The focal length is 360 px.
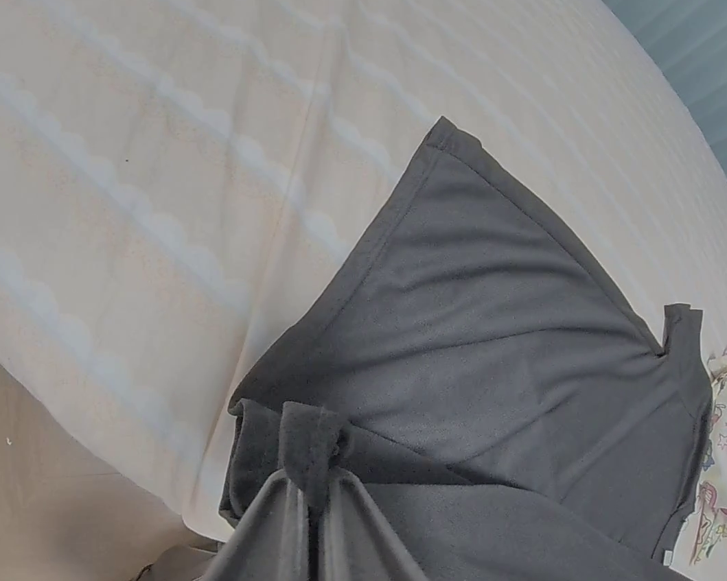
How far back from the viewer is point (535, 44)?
43.0 centimetres

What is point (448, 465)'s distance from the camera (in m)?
0.218

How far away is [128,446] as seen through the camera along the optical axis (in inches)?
6.24

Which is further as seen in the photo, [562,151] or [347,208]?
[562,151]

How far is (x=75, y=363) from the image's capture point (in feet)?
0.491

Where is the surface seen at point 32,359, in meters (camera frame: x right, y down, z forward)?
(-0.178, 0.039, 0.142)

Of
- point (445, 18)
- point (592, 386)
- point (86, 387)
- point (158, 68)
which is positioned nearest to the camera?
point (86, 387)

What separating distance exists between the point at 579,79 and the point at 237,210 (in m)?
0.559

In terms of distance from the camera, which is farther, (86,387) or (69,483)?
(69,483)

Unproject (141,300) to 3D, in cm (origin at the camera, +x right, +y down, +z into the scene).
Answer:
(-11.8, 0.5, 16.8)

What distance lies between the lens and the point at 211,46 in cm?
22.1

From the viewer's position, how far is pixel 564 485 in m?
0.259

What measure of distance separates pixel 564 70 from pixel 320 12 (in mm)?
385

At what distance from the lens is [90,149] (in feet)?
0.555

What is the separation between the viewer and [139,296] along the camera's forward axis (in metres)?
0.168

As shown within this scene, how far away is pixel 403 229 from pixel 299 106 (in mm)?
116

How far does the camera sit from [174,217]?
0.606ft

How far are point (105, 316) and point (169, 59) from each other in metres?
0.188

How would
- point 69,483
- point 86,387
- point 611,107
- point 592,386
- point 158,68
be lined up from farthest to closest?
point 611,107, point 69,483, point 592,386, point 158,68, point 86,387

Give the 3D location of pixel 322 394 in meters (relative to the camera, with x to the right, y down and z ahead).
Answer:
(-0.022, 0.058, 0.193)

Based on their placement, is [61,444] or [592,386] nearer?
[592,386]

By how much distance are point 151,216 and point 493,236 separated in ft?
0.803

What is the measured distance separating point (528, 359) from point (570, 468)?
0.108m
